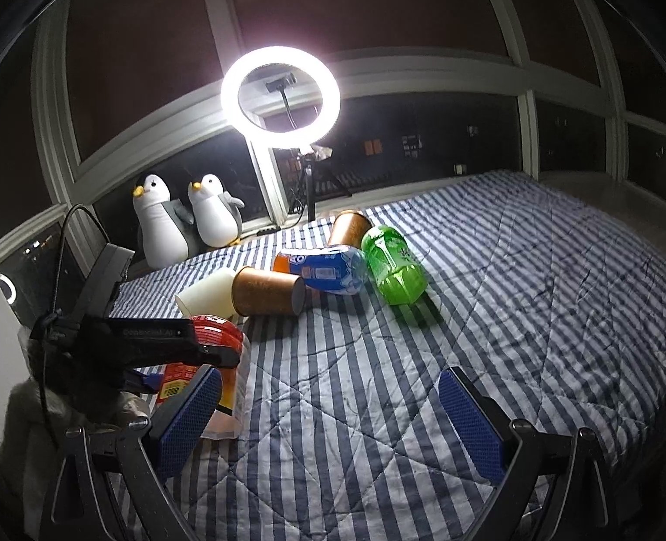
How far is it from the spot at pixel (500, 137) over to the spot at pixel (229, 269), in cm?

93.0 cm or so.

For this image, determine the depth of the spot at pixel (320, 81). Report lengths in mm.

Roughly 440 mm from the viewpoint.

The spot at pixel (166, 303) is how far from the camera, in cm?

About 48.9 cm.

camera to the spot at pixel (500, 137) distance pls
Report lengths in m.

That's 0.713 m.

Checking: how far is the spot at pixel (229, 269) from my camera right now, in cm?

About 39.2 cm.

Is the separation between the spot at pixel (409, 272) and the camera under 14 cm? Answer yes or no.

no

